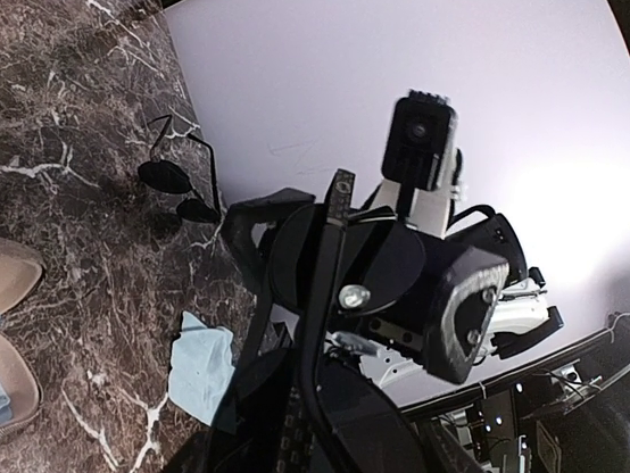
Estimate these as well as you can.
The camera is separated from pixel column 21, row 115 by 230 millimeters.
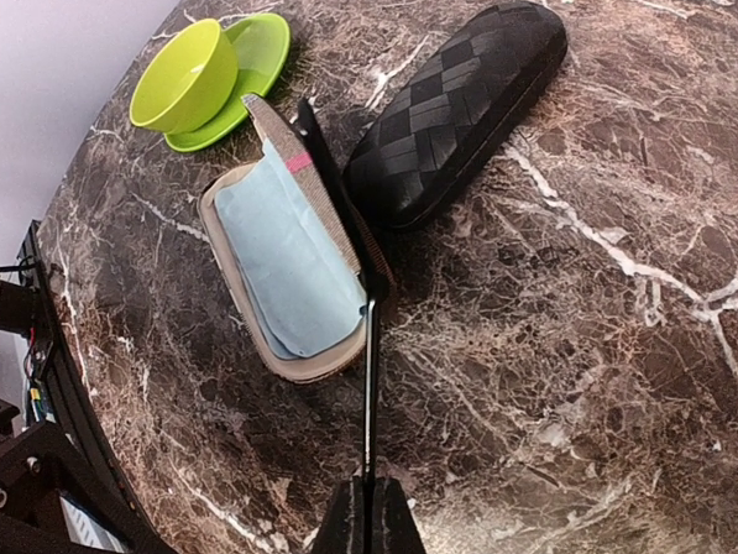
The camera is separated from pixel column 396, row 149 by 200 millimeters.
